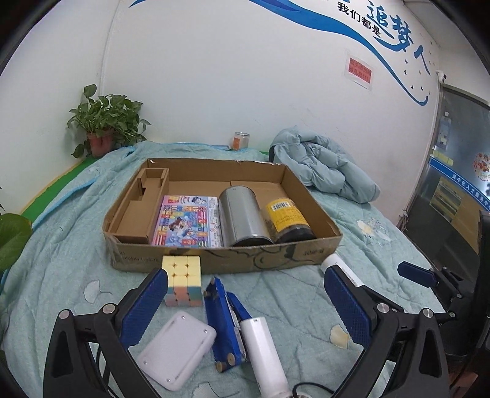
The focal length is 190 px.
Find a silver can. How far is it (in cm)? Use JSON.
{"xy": [242, 217], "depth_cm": 36.3}
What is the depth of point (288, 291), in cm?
33.3
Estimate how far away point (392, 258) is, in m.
0.437
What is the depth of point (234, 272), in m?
0.354
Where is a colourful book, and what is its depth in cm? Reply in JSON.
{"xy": [187, 220], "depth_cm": 40.3}
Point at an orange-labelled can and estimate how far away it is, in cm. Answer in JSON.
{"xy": [240, 140], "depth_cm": 105.4}
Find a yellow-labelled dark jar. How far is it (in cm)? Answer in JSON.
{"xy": [288, 217], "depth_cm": 37.5}
